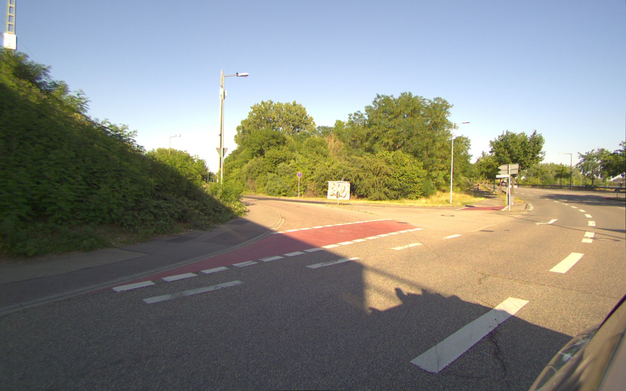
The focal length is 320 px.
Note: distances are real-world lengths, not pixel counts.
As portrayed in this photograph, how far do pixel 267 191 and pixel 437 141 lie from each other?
74.6 feet

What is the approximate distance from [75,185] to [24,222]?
1.17 m

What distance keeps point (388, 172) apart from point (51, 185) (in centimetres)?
3281

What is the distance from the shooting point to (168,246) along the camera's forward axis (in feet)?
25.8

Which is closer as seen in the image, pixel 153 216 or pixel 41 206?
pixel 41 206

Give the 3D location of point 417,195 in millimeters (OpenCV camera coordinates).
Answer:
(12471, 473, 37184)

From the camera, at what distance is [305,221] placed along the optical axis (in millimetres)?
13658

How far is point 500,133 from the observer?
3843 cm

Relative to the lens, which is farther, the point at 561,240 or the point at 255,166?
the point at 255,166

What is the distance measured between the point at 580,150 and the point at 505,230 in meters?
81.5

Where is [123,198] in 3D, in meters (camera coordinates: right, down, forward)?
(-5.02, 0.19, 8.75)

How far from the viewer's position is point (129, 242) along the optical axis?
26.1ft

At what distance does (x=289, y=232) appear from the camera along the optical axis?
1084 centimetres

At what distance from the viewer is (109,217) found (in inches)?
316

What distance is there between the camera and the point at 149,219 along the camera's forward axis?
30.7 ft

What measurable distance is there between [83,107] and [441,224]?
1601 centimetres

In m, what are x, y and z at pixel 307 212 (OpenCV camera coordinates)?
(-0.09, 1.10, 17.94)

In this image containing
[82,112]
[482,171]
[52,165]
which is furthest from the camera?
[482,171]

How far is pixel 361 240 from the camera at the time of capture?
9.43 metres

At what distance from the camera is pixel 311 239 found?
9.46 metres

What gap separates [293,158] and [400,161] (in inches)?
607

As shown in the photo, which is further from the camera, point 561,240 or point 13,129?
point 561,240

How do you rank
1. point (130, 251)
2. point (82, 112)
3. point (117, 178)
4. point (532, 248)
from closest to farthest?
1. point (130, 251)
2. point (532, 248)
3. point (117, 178)
4. point (82, 112)
